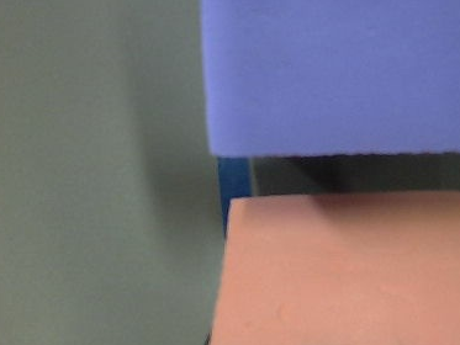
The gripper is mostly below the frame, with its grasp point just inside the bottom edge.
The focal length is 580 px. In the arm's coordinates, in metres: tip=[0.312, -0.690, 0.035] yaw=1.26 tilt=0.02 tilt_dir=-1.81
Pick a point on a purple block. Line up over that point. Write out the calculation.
Purple block: pixel (358, 21)
Where the gripper would land: (352, 332)
Error right in the image ≈ 0.001 m
Error up in the image ≈ 0.080 m
Image right, in the arm's axes = (cos(yaw), sin(yaw)) = (cos(1.26), sin(1.26)) = (0.306, 0.952)
Image up, in the arm's axes = (-sin(yaw), cos(yaw)) = (-0.952, 0.306)
Move = error right × image right + error up × image up = 0.001 × (0.306, 0.952) + 0.080 × (-0.952, 0.306) = (-0.076, 0.025) m
New position = tip + move = (0.312, -0.690) + (-0.076, 0.025) = (0.236, -0.665) m
Length of the move = √((-0.076)² + 0.025²) = 0.080 m
Lined up before moving (within 0.02 m)? 0.080 ≥ 0.02, so no
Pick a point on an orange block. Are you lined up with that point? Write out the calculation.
Orange block: pixel (363, 318)
Where the gripper would land: (352, 332)
Error right in the image ≈ 0.001 m
Error up in the image ≈ 0.020 m
Image right, in the arm's axes = (cos(yaw), sin(yaw)) = (cos(1.26), sin(1.26)) = (0.306, 0.952)
Image up, in the arm's axes = (-sin(yaw), cos(yaw)) = (-0.952, 0.306)
Move = error right × image right + error up × image up = 0.001 × (0.306, 0.952) + 0.020 × (-0.952, 0.306) = (-0.019, 0.007) m
New position = tip + move = (0.312, -0.690) + (-0.019, 0.007) = (0.293, -0.683) m
Length of the move = √((-0.019)² + 0.007²) = 0.02025 m
Lined up (within 0.02 m)? 0.02025 ≥ 0.02, so no
